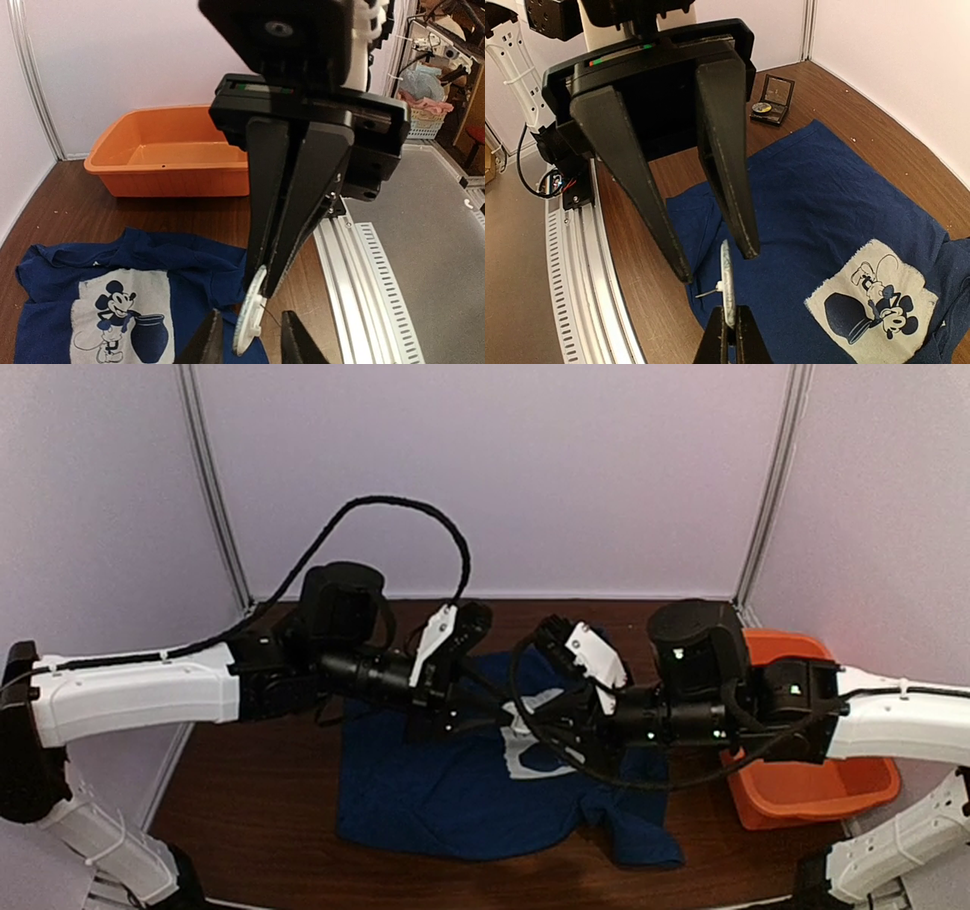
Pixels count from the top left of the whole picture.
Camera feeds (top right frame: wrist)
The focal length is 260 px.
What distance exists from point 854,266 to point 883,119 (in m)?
0.409

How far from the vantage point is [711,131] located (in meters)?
0.092

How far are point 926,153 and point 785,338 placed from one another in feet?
1.684

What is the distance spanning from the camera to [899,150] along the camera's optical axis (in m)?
0.493

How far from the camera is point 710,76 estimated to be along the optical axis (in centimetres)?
9.3

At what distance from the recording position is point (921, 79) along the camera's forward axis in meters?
0.464

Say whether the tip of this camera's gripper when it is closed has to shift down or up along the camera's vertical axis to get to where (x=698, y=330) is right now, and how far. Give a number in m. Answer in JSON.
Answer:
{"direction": "down", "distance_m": 0.145}

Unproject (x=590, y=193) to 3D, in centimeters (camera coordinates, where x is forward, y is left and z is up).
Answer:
(43.6, 26.5, -2.6)

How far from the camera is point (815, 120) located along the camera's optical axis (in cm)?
54.9

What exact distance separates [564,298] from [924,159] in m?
0.760

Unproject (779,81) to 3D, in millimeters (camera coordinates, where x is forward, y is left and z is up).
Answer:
(563, -112, 229)

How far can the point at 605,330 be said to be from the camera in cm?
29.2

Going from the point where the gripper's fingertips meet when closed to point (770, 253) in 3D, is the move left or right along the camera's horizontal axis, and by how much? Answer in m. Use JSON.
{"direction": "right", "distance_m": 0.055}

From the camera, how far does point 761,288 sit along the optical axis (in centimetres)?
33.2

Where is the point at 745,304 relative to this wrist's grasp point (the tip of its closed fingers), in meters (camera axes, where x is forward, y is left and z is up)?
(0.225, -0.018, -0.112)

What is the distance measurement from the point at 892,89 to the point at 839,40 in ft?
0.735

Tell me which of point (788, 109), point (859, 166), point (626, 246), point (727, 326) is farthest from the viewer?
point (788, 109)

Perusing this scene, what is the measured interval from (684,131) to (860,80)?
0.705 meters

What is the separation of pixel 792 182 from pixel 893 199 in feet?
0.638

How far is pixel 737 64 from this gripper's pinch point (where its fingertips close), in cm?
10.1

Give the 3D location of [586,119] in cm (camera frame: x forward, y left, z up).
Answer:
(8.1, 5.2, 2.2)

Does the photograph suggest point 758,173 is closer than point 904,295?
No

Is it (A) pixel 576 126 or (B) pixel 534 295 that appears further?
(B) pixel 534 295

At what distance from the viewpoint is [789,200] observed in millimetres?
421

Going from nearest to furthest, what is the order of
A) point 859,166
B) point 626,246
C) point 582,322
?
point 582,322 → point 626,246 → point 859,166

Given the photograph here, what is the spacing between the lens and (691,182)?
0.460 m

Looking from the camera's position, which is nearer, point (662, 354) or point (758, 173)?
point (662, 354)
